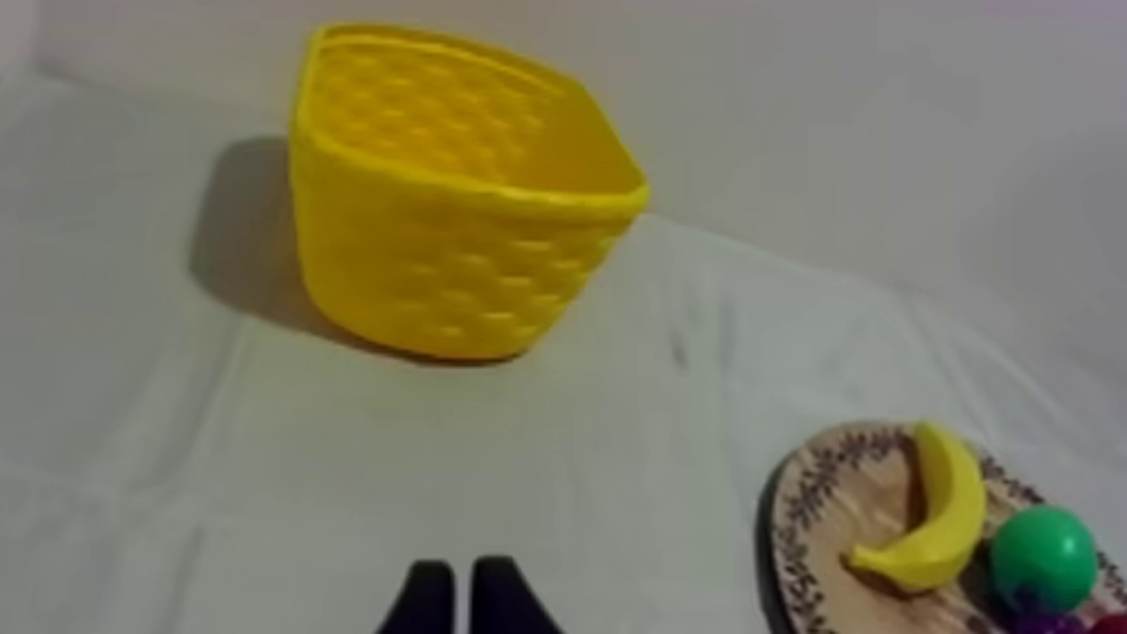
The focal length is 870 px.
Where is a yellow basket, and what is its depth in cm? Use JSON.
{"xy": [462, 196], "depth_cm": 38.9}
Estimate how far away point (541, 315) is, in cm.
46.4
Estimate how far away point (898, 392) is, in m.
0.584
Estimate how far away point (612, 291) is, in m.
0.584
